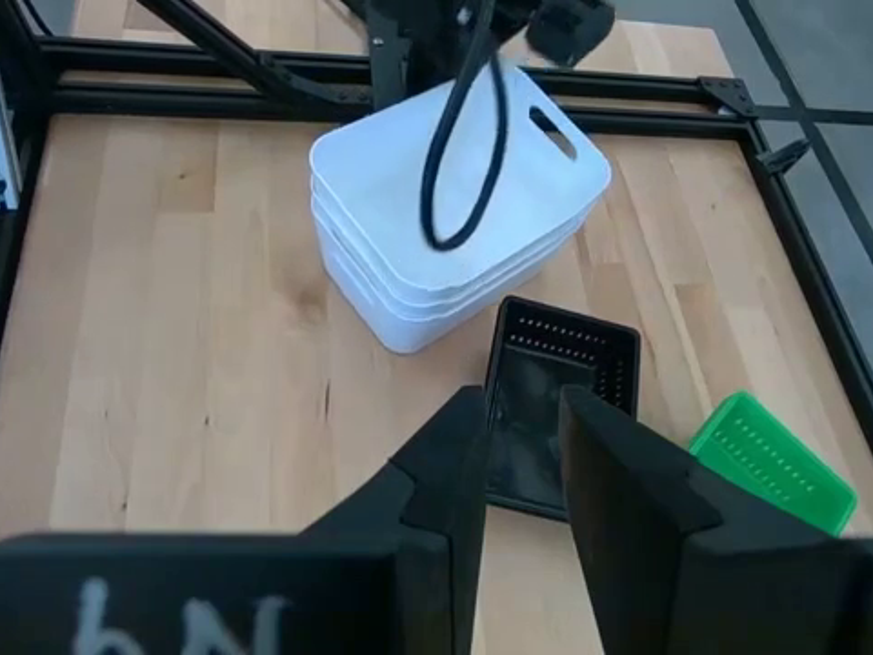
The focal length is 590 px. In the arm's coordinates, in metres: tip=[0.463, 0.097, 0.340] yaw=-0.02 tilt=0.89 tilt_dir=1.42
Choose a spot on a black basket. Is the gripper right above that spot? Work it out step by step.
Black basket: pixel (559, 348)
Going straight down, the gripper lands at: (386, 595)
Gap right in the picture ≈ 0.130 m
Gap up in the picture ≈ 0.189 m
Picture right, in the arm's axes = (cos(yaw), sin(yaw)) = (cos(-0.02), sin(-0.02)) = (1.000, -0.020)
Picture up, in the arm's axes = (-sin(yaw), cos(yaw)) = (0.020, 1.000)
Move = gap right · picture right + gap up · picture up = 0.130 · (1.000, -0.020) + 0.189 · (0.020, 1.000) = (0.134, 0.186) m
New position = tip + move = (0.463, 0.097) + (0.134, 0.186) = (0.597, 0.283) m
Length of the move = √(0.134² + 0.186²) = 0.229 m
Lined up (within 0.02 m)? 0.229 ≥ 0.02, so no
